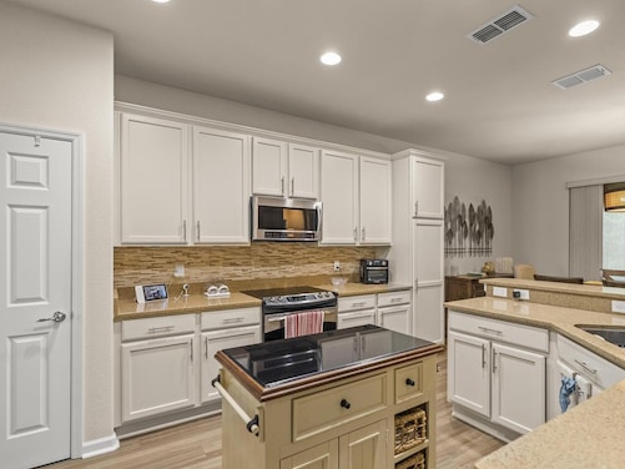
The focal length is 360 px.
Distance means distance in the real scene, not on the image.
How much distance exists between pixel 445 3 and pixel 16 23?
259 centimetres

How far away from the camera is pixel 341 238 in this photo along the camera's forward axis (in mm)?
4027

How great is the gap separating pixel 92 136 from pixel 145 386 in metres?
1.77

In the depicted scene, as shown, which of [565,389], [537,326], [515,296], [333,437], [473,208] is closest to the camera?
[333,437]

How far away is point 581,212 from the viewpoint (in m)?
5.61

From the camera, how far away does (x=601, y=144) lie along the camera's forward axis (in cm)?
511

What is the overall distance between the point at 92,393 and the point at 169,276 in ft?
3.79

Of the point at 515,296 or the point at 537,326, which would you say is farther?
the point at 515,296

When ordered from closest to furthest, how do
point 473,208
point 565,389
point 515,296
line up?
point 565,389 < point 515,296 < point 473,208

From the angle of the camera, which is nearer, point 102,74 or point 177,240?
point 102,74

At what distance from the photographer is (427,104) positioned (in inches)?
148

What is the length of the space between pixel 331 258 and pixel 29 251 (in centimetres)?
288

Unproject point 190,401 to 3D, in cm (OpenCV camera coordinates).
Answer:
(-94, 129, 282)

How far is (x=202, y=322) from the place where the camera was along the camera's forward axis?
2.86 meters

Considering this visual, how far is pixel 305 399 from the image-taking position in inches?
55.8

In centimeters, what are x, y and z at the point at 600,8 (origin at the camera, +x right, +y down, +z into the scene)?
(175, -137, 215)

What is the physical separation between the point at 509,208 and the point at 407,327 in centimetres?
388

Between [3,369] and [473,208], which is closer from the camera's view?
[3,369]

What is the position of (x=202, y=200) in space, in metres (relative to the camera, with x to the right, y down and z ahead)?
(-0.96, -0.30, 3.19)

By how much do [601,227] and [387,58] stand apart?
4773mm

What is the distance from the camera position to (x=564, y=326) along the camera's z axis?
2.11 meters

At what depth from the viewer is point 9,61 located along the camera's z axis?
222 centimetres

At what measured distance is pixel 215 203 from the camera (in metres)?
3.26
